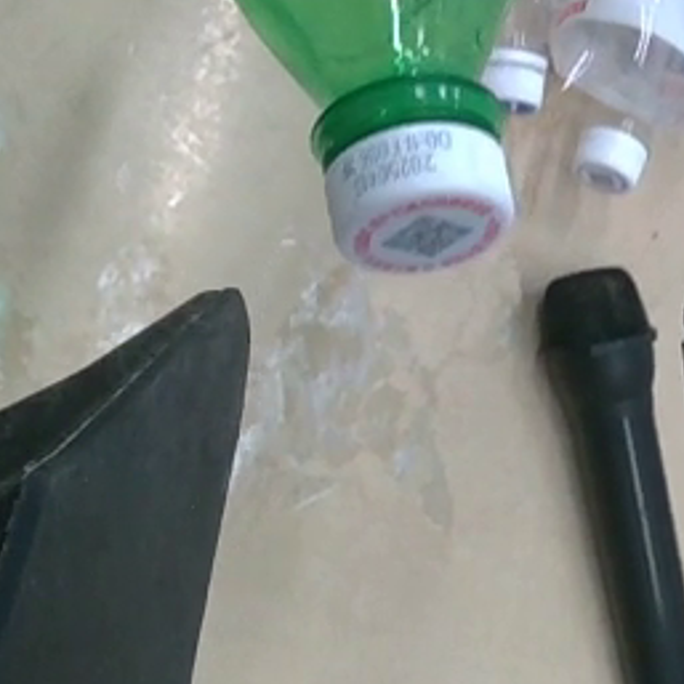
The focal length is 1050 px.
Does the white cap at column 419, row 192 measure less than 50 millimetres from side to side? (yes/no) Yes
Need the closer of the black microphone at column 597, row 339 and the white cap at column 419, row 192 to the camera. The white cap
